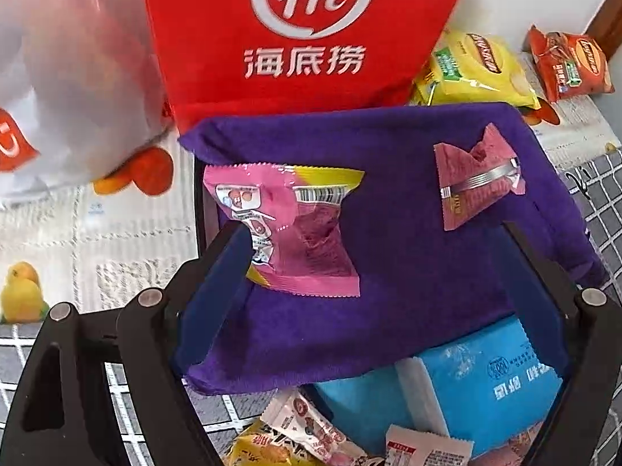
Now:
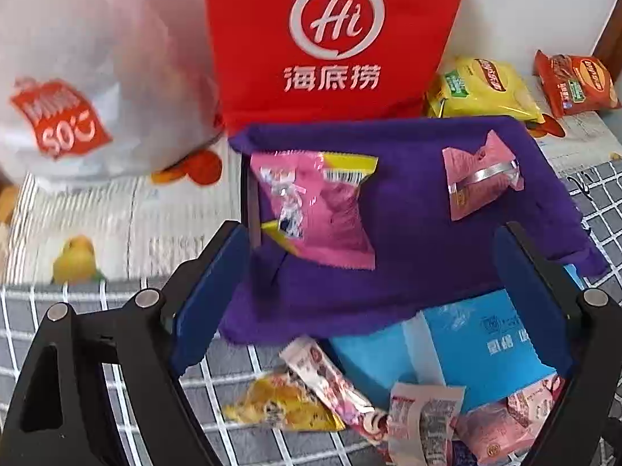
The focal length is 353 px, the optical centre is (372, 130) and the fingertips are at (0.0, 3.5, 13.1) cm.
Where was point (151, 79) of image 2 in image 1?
[77, 74]
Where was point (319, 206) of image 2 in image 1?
[292, 231]
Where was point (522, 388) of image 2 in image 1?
[527, 427]
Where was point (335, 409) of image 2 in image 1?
[328, 462]
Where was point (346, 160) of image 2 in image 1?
[324, 174]
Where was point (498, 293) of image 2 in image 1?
[506, 326]
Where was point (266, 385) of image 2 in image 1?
[249, 445]
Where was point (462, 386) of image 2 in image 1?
[469, 440]
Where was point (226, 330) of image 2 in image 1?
[196, 381]
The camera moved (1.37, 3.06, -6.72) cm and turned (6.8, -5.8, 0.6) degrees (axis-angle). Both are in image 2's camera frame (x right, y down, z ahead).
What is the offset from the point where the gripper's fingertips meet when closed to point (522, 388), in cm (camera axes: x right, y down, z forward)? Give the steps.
Same point in image 1: (527, 427)
Lens distortion: too large to triangulate
Depth by eye: about 18.8 cm
Right of the camera: about 10.9 cm
Down from the camera: about 18.7 cm
Offset = (right, down, depth) - fingertips = (10.9, 18.7, 18.8) - (0.0, 3.5, 13.1) = (10.9, 15.2, 5.7) cm
If I closed now, would that point be between the fingertips? no
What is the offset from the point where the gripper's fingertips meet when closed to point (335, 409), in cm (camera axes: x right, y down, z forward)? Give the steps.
Same point in image 1: (328, 462)
Lens distortion: too large to triangulate
Depth by eye: about 19.0 cm
Right of the camera: about -2.6 cm
Down from the camera: about 19.7 cm
Offset = (right, down, depth) - fingertips = (-2.6, 19.7, 19.0) - (0.0, 3.5, 13.1) = (-2.6, 16.2, 5.9) cm
If I closed now, would that point be between the fingertips? no
